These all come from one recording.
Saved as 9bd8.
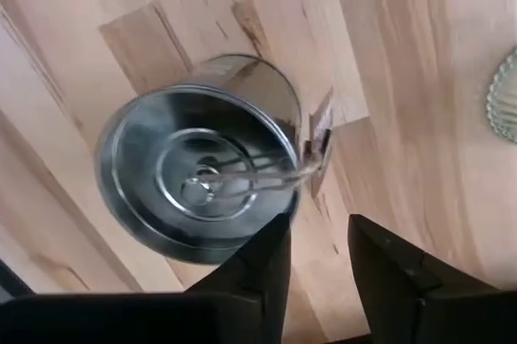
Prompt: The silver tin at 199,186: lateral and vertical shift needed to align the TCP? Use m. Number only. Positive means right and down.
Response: [-0.048, -0.008]

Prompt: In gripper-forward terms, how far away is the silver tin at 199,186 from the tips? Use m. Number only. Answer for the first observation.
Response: 0.016

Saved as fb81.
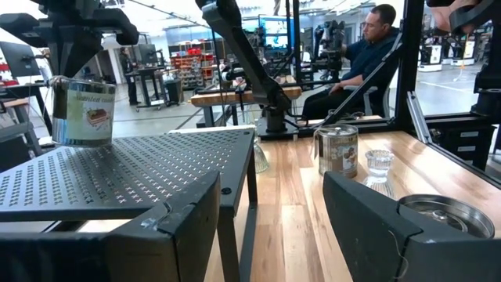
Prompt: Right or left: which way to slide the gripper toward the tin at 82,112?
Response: left

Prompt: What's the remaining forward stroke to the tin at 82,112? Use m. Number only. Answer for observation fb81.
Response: 0.249

